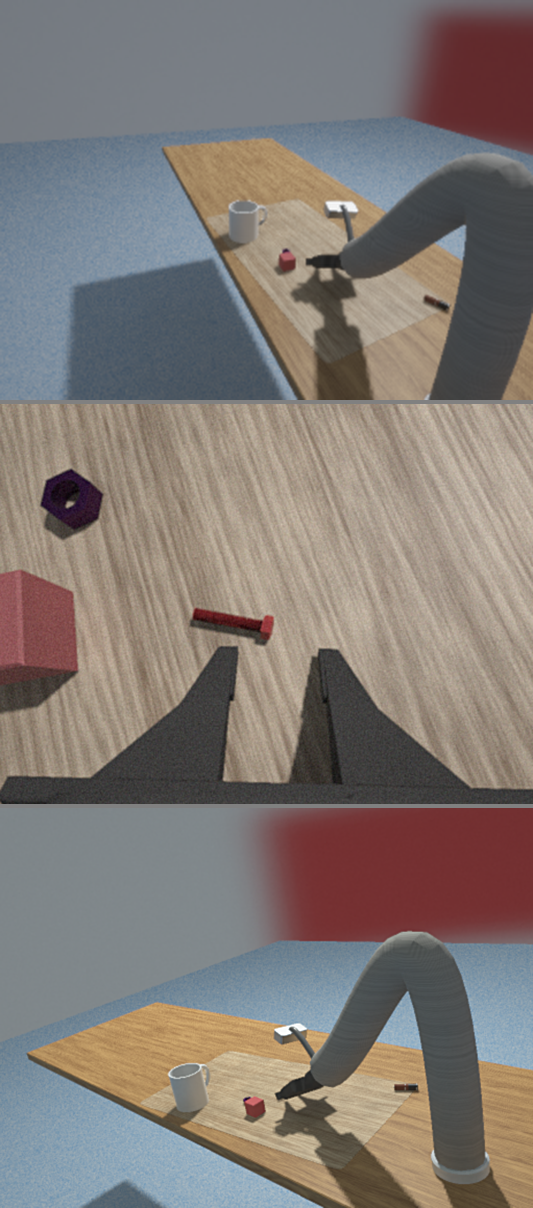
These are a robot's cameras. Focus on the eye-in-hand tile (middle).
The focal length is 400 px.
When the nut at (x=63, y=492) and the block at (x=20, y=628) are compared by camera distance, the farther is the nut.
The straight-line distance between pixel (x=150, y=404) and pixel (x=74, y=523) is 6.2 cm.
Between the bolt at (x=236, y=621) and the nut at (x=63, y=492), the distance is 9.2 cm.
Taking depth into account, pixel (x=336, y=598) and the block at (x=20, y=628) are 10.5 cm apart.
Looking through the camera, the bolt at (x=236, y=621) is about 14.4 cm away.
